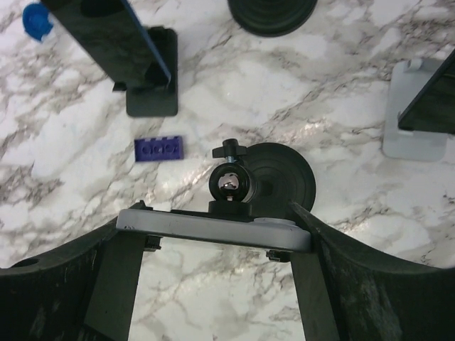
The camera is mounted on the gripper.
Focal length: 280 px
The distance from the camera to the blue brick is 14.5 inches.
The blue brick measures 1.2 inches across.
